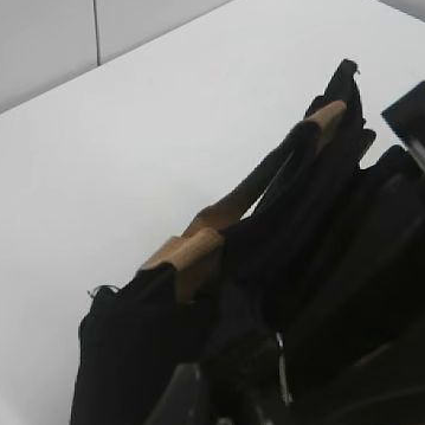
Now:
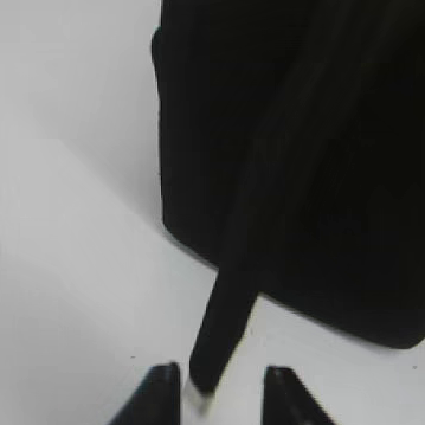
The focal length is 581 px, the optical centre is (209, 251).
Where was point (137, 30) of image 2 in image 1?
[90, 268]
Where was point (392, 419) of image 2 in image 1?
out of view
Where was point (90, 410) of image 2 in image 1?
out of view
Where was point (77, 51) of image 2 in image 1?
[31, 279]
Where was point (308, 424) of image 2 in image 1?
on the gripper
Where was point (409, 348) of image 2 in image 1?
out of view
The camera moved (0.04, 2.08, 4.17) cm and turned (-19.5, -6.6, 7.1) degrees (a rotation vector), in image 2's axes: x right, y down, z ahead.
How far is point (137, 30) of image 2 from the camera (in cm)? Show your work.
Same point in image 1: (90, 268)
Lens distortion: small
With the camera's turn undone = (90, 268) rotated by (19.5, 6.6, -7.1) degrees = (146, 77)
Parallax in y = 77 - 30 = 47 px
Pixels from centre = 77 - 251 = -174 px
Depth = (focal length * move down - pixels from centre * move ahead) / parallax = (581 * 2.08 - (-174) * 4.17) / 47 = (1208.48 - (-725.58)) / 47 = 1934.06 / 47 = 41.2 cm
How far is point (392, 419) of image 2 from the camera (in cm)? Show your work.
Same point in image 1: out of view, so can't triangulate
Depth by eye ≈ 30.5 cm
